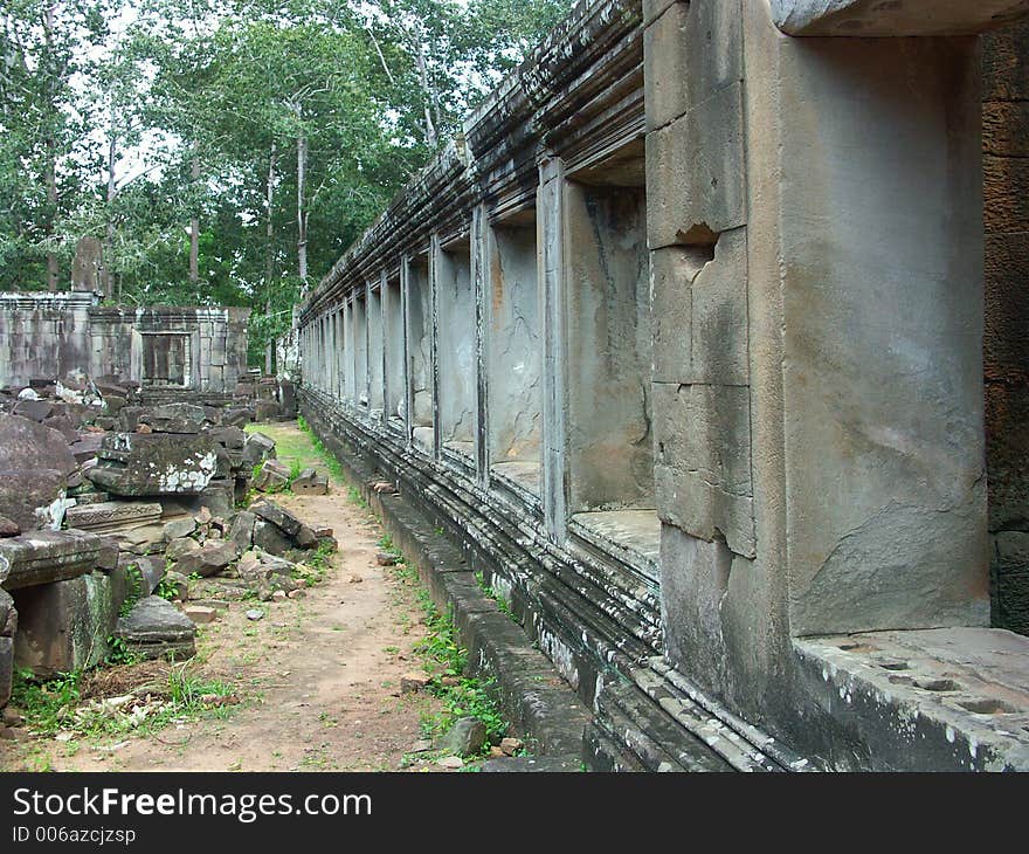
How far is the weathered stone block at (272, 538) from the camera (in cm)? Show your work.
Opposite edges: (253, 527), (291, 549)
Real span: about 35.9 cm
Span in the image = sqrt((291 - 253)^2 + (549 - 527)^2) = 44 px
Focal length: about 1070 px
Distance = focal length * real span / span in the image = 1070 * 35.9 / 44 = 873.0 cm
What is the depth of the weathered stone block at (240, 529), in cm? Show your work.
Opposite edges: (245, 510), (239, 553)
Real span: about 35.4 cm
Span in the image = sqrt((245 - 239)^2 + (553 - 510)^2) = 43 px
Distance = focal length * real span / span in the image = 1070 * 35.4 / 43 = 880.9 cm
